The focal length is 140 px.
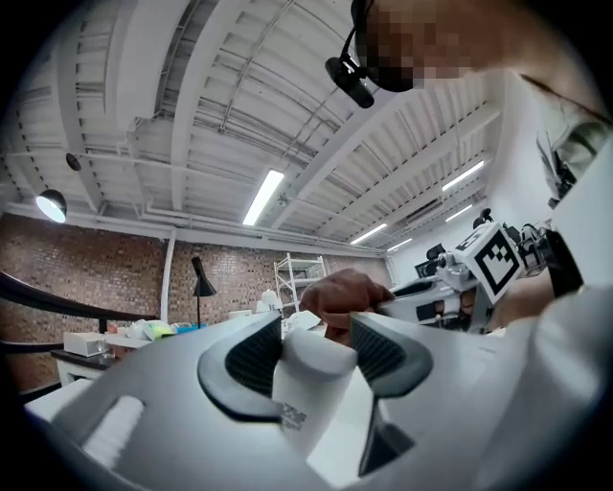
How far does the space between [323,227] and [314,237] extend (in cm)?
52.5

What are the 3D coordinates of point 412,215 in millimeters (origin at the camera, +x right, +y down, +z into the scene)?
(3577, -956, 4471)

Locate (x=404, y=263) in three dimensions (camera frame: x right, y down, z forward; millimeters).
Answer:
(3783, 839, 5233)

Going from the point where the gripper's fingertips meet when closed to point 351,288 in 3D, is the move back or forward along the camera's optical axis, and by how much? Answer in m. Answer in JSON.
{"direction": "forward", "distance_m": 0.065}

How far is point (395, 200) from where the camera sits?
146.64 inches

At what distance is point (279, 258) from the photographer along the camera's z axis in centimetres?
348.9

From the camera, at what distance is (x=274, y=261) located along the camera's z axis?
3367 millimetres

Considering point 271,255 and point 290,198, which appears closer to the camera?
point 290,198

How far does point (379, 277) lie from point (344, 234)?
2.833 metres

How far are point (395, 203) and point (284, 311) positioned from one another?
13.440 ft

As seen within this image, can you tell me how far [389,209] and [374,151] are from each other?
7.734 feet

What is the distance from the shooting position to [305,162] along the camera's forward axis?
220.3cm

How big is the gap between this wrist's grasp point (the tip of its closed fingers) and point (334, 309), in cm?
6.7

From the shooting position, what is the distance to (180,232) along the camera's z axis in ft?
7.395

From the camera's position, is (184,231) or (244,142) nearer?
(244,142)

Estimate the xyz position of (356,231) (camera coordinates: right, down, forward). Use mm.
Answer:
(1624, -382, 4970)

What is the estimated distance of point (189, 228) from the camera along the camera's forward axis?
241.3 centimetres

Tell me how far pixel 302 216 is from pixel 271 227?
2.844 ft

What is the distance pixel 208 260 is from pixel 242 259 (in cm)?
69.5

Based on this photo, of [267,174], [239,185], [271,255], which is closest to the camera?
[267,174]

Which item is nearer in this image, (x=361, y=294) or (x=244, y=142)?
(x=361, y=294)

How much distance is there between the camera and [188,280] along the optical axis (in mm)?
2057

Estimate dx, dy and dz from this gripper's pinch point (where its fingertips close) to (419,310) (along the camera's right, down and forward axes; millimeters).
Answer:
(115, 24, 24)

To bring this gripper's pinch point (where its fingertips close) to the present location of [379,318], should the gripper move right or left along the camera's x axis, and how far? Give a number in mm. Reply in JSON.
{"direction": "right", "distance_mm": 33}

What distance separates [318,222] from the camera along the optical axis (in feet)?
13.171

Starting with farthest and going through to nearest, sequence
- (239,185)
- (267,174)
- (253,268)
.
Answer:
(253,268), (239,185), (267,174)

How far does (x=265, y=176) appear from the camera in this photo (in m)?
1.624
